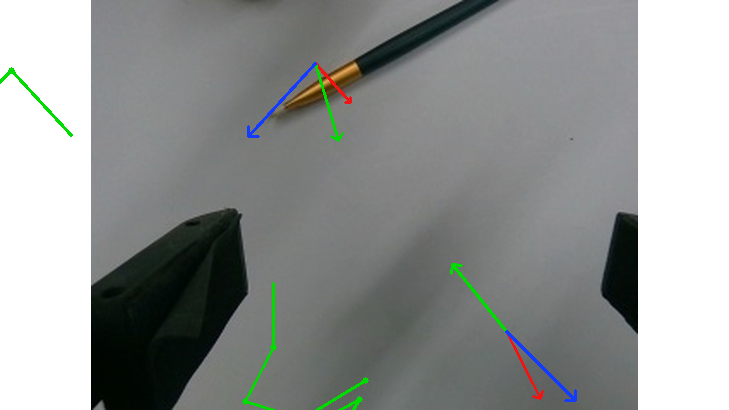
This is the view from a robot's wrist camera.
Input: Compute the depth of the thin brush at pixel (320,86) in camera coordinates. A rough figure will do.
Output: 158mm
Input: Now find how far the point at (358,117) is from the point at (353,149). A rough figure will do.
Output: 14mm
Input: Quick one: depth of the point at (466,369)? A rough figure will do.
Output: 158mm
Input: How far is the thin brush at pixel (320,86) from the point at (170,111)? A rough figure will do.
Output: 69mm
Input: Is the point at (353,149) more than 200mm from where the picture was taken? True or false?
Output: false
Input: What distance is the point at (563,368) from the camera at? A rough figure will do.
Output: 154mm
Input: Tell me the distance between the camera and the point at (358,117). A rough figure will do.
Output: 161mm
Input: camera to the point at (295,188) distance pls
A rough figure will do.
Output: 165mm
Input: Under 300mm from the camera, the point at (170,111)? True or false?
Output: true
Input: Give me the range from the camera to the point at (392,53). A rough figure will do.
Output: 155mm
